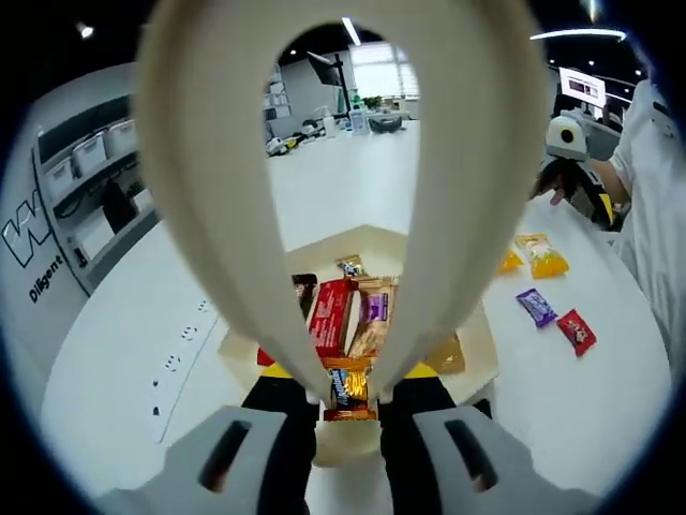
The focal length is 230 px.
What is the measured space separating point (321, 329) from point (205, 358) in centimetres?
12.4

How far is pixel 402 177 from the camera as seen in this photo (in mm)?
439

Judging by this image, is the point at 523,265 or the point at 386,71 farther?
the point at 386,71

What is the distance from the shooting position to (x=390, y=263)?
0.228 metres

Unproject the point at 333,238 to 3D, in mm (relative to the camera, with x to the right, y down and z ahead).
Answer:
(-15, -19, 241)

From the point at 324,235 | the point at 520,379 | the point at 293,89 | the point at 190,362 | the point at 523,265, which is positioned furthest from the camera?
the point at 293,89

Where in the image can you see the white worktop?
(129, 354)

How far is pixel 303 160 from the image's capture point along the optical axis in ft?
2.394

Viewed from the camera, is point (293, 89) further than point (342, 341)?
Yes

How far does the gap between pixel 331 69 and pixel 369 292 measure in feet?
6.939

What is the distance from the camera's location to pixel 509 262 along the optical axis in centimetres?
18.8

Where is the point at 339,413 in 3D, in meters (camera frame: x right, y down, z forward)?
(-0.004, 0.077, 0.092)

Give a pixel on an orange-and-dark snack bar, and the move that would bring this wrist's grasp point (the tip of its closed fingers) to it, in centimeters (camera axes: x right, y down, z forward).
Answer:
(348, 391), offset (0.3, 1.6, -2.6)

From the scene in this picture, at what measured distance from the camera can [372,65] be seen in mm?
3268

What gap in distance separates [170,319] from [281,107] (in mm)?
4179

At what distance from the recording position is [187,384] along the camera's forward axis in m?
0.145

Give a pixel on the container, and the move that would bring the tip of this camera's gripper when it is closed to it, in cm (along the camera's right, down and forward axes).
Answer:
(472,359), offset (8.6, 1.9, 0.0)

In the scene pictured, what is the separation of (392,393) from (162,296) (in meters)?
0.354

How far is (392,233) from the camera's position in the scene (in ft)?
0.732

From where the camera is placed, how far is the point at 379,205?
1.150 ft
